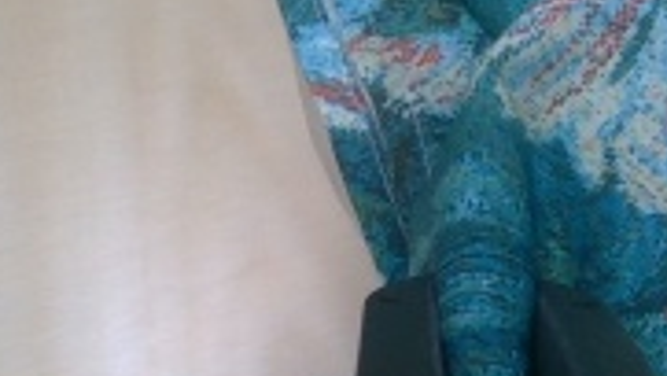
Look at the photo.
Question: Guess how far the surface at (432, 64) is from the lens. Give it in centimetres.
Answer: 13.0 cm

Question: Say whether the surface at (326, 94) is located less than 30 cm from the camera that shot this. Write 1 for yes and 0 for no.
Answer: 1

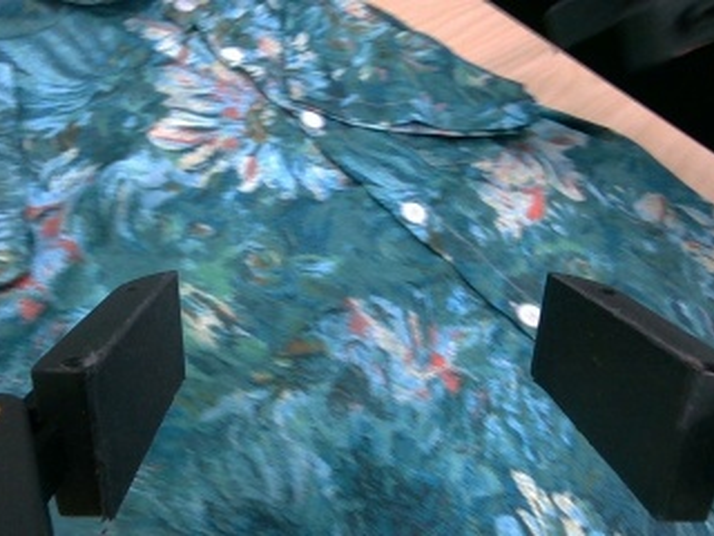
Question: Guess how far the surface at (369, 374) is from the lens. Give it in centimetres.
Answer: 19.1 cm

Question: Say whether the shirt near (324, 224) is located less than 10 cm from the camera that shot this. Write 1 for yes and 0 for no.
Answer: 0

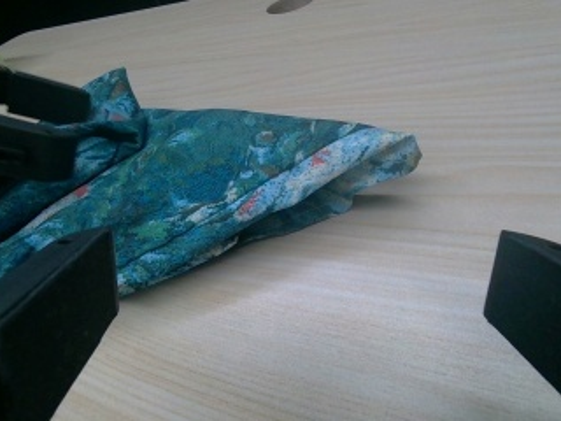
Question: Guess how far the cloth near (242, 176) is from the lens. Give it in centimetres.
Answer: 14.8 cm

Question: Say whether the surface at (430, 341) is located less than 5 cm from the camera that shot this. Write 1 for yes and 0 for no.
Answer: 0

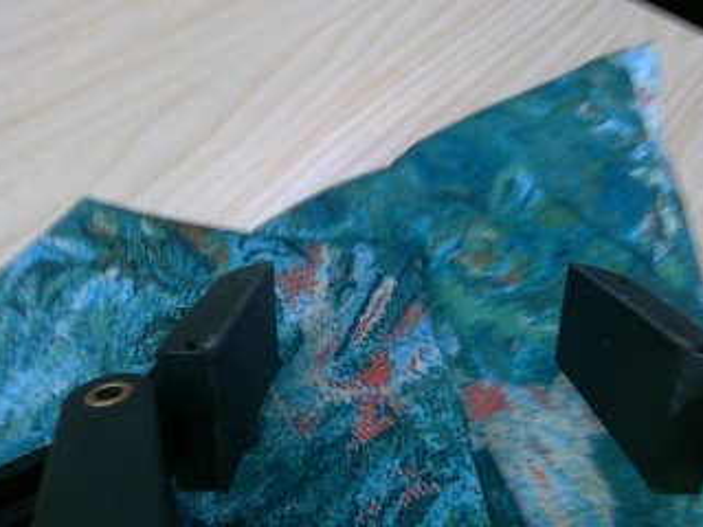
Question: Guess how far the cloth near (526, 207) is from the lens. Give it in centimetres.
Answer: 13.4 cm

Question: Say whether the surface at (578, 484) is located less than 20 cm from the camera that shot this. Write 1 for yes and 0 for no.
Answer: 1

